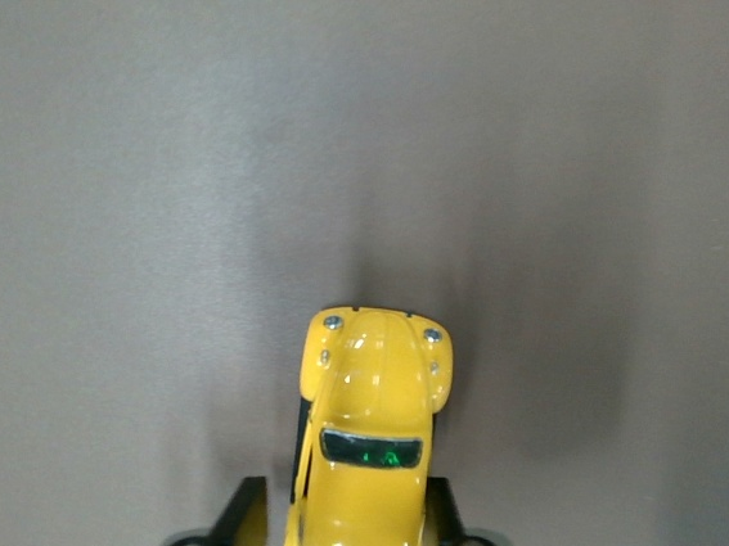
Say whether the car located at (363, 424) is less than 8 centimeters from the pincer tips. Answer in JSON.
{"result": true}
